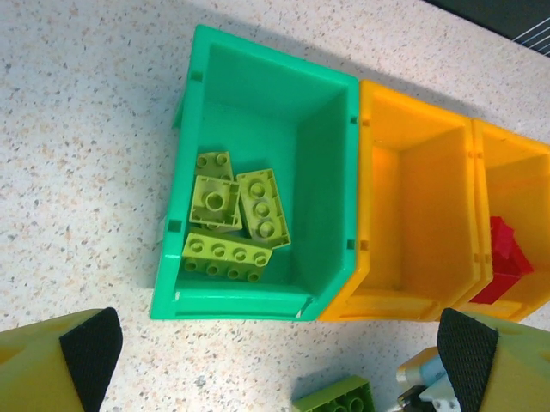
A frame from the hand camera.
With image rows numbered from the top starting at zero, is the row number of the lime lego at pixel (334, 396) smaller than that of the red lego at pixel (503, 258)?
Answer:
No.
If this photo were rotated 180 degrees, which side of the lime lego at pixel (334, 396) would the red lego at pixel (503, 258) be on: right or left?
Answer:
Left.
To help someone find the red lego at pixel (503, 258), should I tell them to look left of the lime lego at pixel (334, 396) in the image?
Answer:
No.
